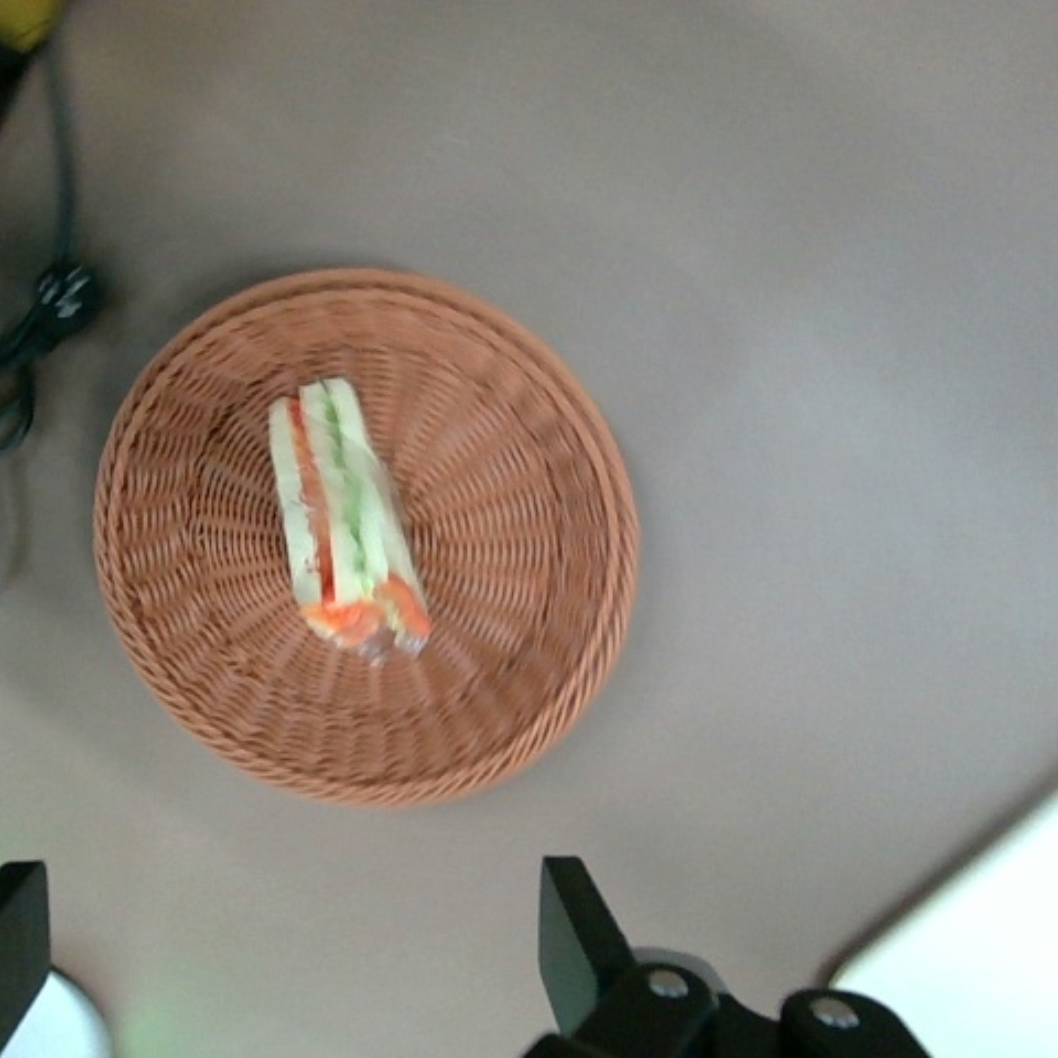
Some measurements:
Question: If someone accidentally deleted half the image and the sandwich vanished, which half went, left or right?
[a] right
[b] left
Answer: [b]

Question: Within the frame, could more equal-width items be lined up side by side to the right of the sandwich than to its left?
[a] yes
[b] no
Answer: [a]

